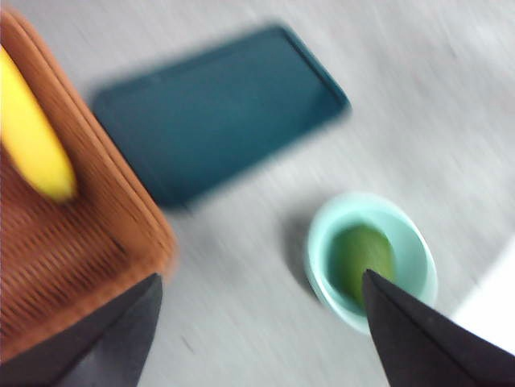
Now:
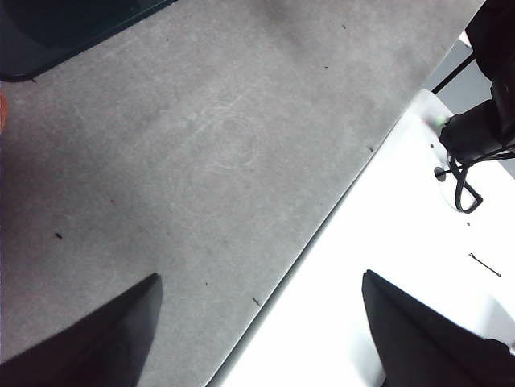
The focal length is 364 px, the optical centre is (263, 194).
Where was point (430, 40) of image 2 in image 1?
out of view
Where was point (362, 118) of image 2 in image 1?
[469, 251]
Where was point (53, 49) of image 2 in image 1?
[205, 186]
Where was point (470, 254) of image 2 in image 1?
out of view
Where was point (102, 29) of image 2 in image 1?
[242, 168]
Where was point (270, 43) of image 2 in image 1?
[380, 175]
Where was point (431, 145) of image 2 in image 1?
out of view
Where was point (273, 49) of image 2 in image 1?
[383, 181]
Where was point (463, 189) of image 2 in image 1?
out of view
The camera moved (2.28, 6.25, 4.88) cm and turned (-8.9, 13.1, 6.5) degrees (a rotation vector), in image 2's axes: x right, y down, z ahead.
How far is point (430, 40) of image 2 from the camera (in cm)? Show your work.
Match in image 1: out of view, so can't triangulate
Depth ~ 52.5 cm
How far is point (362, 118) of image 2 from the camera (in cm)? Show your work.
Match in image 1: (469, 251)
Lens distortion: small
Corrected for the turn = (469, 251) rotated by (8.9, -13.1, -6.5) degrees = (371, 174)
Disparity in y = 174 - 118 = 56 px
Pixels from centre = 174 - 194 = -20 px
Depth = (focal length * move down - pixels from centre * move ahead) / disparity = (364 * 6.25 - (-20) * 4.88) / 56 = (2275 - (-97.6)) / 56 = 2372.6 / 56 = 42.4 cm
